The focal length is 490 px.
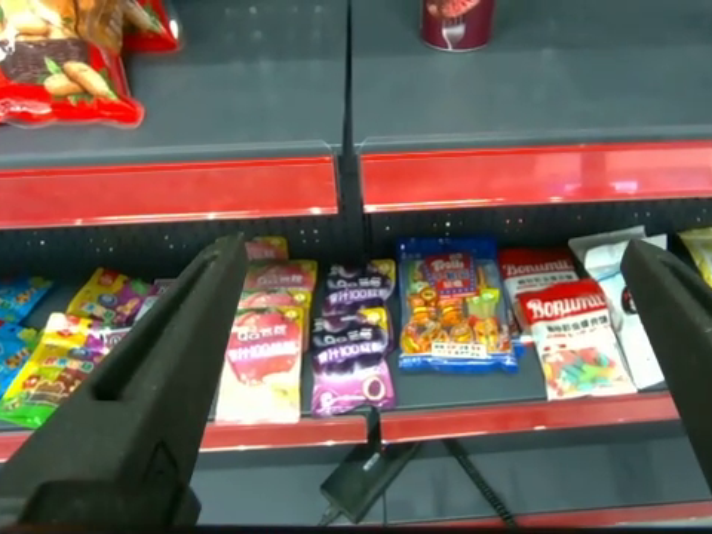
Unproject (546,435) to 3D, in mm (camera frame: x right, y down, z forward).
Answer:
(375, 331, 908)

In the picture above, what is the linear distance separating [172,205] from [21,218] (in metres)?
0.11

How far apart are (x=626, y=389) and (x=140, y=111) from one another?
0.61 meters

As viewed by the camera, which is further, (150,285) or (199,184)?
(150,285)

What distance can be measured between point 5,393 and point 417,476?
670 mm

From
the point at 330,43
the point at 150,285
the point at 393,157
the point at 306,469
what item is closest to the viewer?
the point at 393,157

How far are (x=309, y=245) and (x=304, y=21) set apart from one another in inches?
14.00

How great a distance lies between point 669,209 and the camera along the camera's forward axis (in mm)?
722

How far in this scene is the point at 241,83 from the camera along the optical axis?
0.39 metres

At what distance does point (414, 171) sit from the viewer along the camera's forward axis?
317 millimetres

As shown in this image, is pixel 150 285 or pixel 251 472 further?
pixel 251 472

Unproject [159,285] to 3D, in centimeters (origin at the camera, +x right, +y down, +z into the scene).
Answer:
(-31.1, 3.1, 80.1)

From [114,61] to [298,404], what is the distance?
0.41 m

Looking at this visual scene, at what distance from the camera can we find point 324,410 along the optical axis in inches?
23.46

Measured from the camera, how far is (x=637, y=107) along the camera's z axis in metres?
0.33

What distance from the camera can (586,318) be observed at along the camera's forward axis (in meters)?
0.61

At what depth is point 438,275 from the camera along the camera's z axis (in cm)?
69.1

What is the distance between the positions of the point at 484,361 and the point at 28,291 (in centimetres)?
73.3

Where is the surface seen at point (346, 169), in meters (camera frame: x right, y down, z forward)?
(-0.006, -0.065, 0.331)

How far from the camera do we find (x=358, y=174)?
1.089 feet

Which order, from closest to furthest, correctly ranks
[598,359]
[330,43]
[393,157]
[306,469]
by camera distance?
[393,157] < [330,43] < [598,359] < [306,469]

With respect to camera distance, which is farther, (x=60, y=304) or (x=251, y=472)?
(x=251, y=472)

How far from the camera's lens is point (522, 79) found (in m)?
0.37
